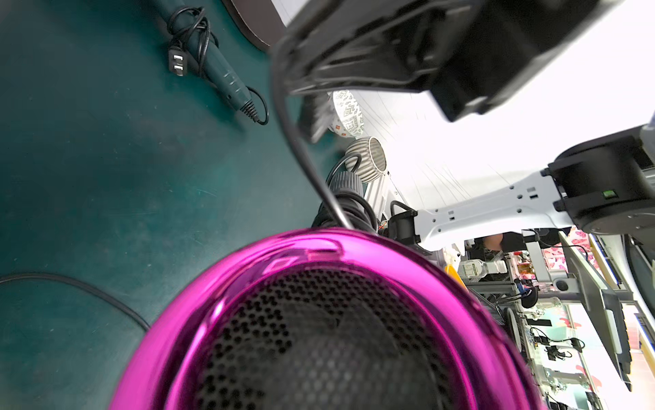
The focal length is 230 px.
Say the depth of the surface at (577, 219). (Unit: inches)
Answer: 11.2 in.
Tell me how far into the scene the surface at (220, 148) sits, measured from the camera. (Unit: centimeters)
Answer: 32.6 cm.
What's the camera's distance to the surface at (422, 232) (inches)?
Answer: 17.1 in.
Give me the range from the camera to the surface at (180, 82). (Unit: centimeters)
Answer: 30.6 cm.
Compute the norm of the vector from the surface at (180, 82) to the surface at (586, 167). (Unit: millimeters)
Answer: 525 mm.
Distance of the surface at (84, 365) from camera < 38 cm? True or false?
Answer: True.
